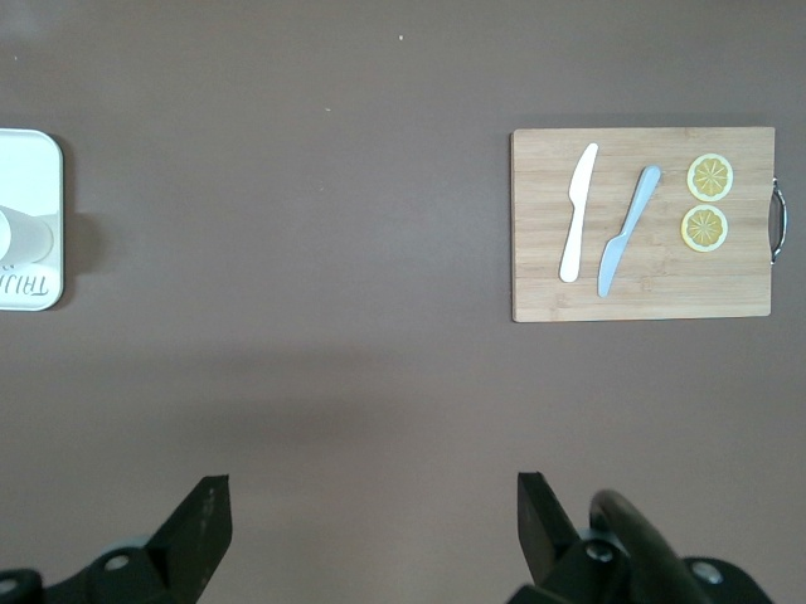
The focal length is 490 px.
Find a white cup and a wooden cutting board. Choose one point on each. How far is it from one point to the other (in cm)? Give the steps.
White cup: at (27, 238), depth: about 57.8 cm
Wooden cutting board: at (664, 279), depth: about 61.1 cm
Offset across the image: about 78.1 cm
Depth offset = 61.1 - 57.8 = 3.3 cm
Total distance = sqrt(offset across the image^2 + depth offset^2) = sqrt(78.1^2 + 3.3^2) = 78.2 cm
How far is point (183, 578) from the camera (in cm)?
11.7
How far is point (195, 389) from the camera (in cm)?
61.7
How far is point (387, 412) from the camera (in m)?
0.624
